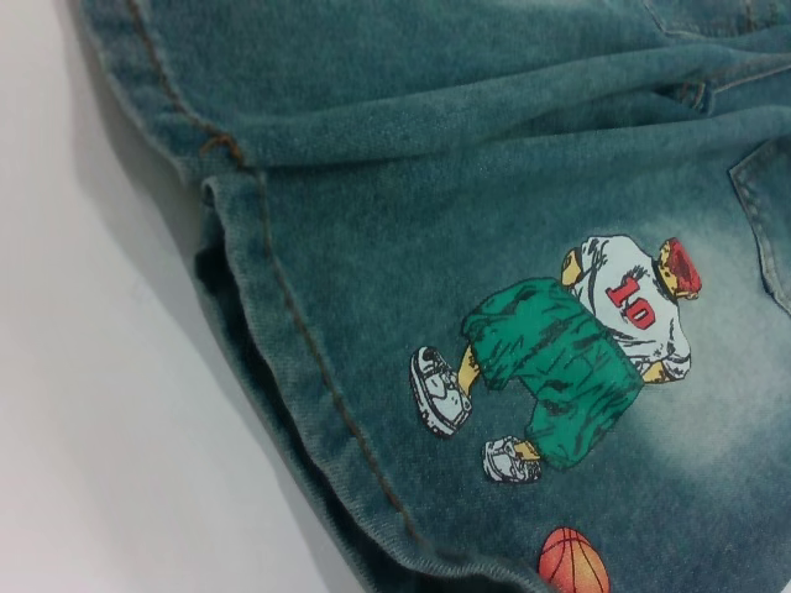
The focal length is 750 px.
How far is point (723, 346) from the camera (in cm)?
30.0
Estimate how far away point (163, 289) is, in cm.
17.5
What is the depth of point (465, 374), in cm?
21.7
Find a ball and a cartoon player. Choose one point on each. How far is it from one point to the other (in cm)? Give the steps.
Ball: at (570, 562), depth ≈ 21.7 cm
Cartoon player: at (597, 334), depth ≈ 25.3 cm
Difference in the image plane ≈ 6.6 cm
Depth difference = 25.3 − 21.7 = 3.6 cm
Total distance = √(difference in the image plane² + depth difference²) = √(6.6² + 3.6²) = 7.5 cm
